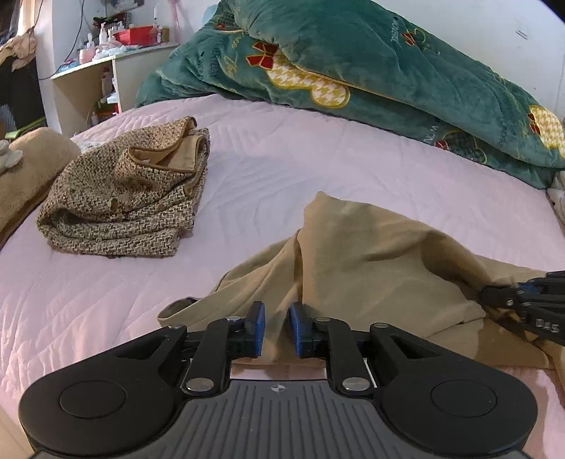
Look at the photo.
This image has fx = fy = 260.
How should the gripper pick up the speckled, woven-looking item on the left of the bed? Pinch a raised fold of the fabric and lift slowly so it doesn't drag across the bed.
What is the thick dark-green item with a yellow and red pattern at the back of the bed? A quilt
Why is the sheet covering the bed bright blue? The sheet isn't bright blue; it is pale pink.
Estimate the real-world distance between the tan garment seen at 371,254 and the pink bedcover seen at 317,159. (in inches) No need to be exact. 11 in
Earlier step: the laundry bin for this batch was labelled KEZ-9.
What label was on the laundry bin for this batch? The laundry bin was labelled KEZ-9.
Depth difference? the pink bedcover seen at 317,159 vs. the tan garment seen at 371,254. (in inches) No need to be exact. 9 in
